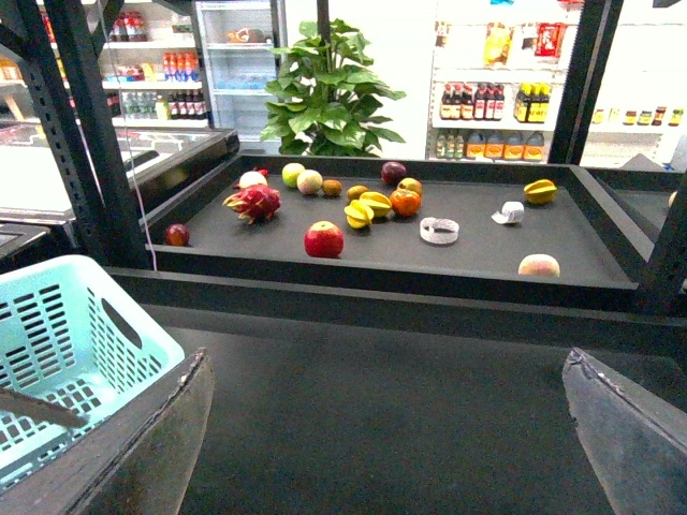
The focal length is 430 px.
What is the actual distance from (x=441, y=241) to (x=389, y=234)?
13.7 cm

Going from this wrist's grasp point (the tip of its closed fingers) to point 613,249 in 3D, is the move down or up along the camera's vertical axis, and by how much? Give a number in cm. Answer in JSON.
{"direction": "up", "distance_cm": 5.4}

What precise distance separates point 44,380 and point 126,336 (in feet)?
0.664

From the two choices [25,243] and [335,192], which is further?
[335,192]

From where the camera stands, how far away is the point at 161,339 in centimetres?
46.3

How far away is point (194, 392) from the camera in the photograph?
87 mm

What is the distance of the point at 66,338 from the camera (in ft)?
2.059

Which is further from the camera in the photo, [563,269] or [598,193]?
[598,193]

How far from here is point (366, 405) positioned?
25.26 inches

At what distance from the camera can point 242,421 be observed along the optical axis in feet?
2.044

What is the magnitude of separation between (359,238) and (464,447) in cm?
62.8

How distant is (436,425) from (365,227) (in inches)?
25.43

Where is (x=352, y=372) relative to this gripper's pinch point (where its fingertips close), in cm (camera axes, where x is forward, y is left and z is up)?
(59.9, -0.6, -15.8)

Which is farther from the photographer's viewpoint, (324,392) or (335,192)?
(335,192)

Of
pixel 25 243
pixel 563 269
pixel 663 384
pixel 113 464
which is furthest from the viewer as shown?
pixel 563 269

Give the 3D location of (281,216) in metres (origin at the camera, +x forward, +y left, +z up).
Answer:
(1.237, 0.179, 0.135)

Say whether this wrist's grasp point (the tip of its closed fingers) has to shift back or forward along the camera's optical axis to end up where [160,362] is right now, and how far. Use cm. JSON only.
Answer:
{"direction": "forward", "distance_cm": 37.1}

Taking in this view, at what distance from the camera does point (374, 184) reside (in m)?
1.460

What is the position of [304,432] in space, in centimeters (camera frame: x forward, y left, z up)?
(60.4, 5.6, -24.1)

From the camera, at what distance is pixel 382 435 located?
0.598 m

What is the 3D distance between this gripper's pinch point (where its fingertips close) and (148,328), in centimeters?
44.6

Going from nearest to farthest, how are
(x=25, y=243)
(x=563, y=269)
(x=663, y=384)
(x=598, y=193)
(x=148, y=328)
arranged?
(x=148, y=328), (x=663, y=384), (x=25, y=243), (x=563, y=269), (x=598, y=193)

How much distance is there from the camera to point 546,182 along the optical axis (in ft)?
4.124

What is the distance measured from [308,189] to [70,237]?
2.276 feet

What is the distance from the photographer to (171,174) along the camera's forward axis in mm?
1241

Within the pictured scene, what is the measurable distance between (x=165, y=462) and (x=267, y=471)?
1.757ft

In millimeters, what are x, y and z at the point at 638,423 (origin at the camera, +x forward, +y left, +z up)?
(76, -53, -29)
